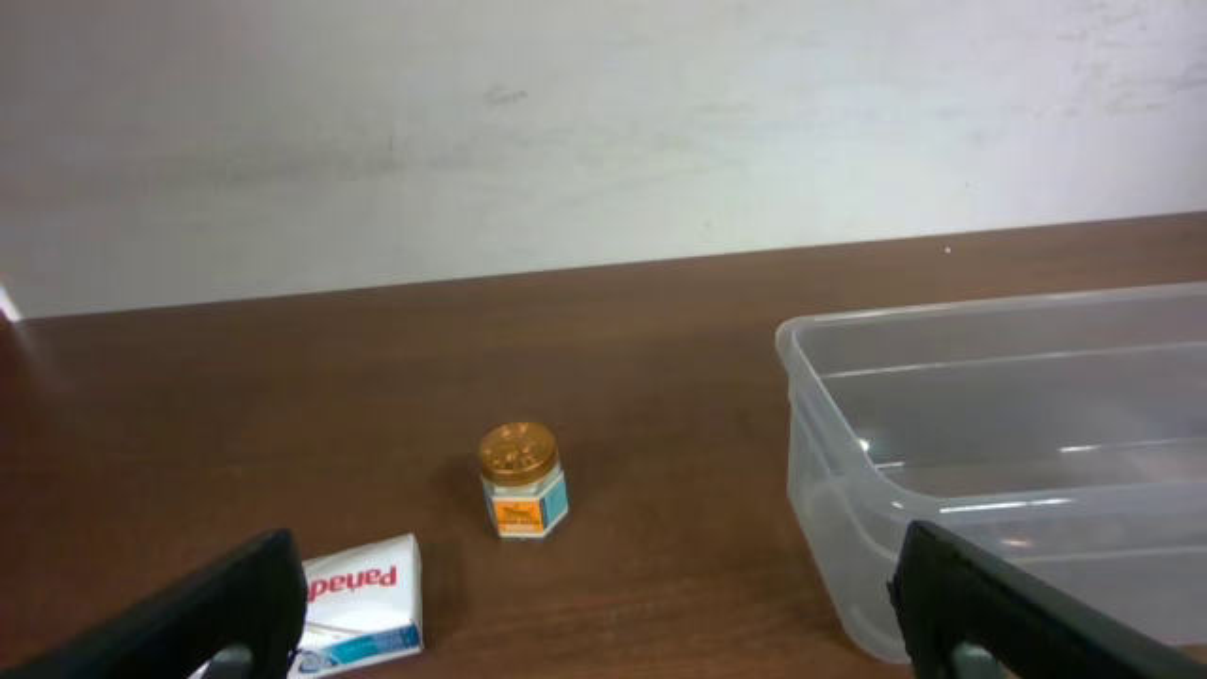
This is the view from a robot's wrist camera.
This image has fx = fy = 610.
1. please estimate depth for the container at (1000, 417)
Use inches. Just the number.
12.8
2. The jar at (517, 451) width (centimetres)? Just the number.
3.9
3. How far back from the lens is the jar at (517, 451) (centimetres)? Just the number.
29.8
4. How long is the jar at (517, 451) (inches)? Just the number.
2.3
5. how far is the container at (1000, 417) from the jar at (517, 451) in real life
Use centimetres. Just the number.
25.6
